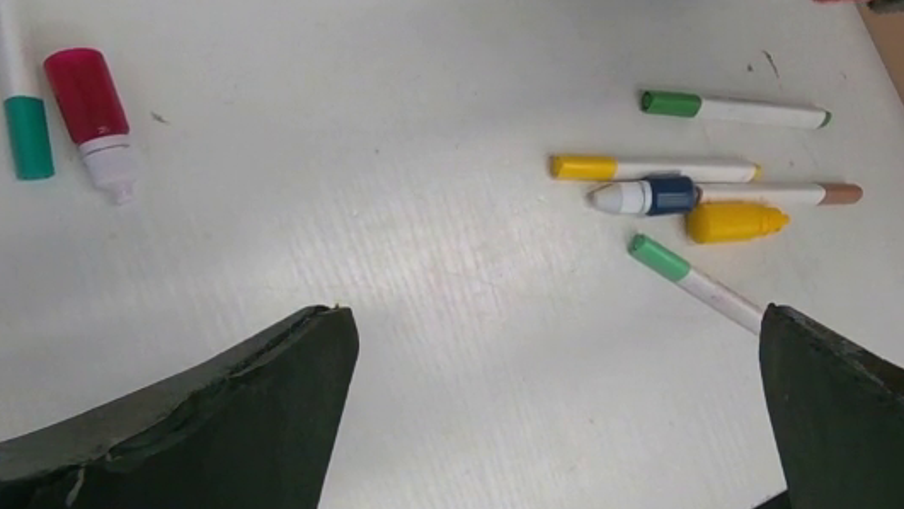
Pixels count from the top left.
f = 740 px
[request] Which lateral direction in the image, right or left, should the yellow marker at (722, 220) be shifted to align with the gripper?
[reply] left
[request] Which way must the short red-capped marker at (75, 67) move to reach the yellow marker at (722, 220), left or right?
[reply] right
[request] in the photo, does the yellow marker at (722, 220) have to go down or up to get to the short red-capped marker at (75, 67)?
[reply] up
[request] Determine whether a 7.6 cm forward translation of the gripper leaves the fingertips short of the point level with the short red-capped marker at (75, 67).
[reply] yes
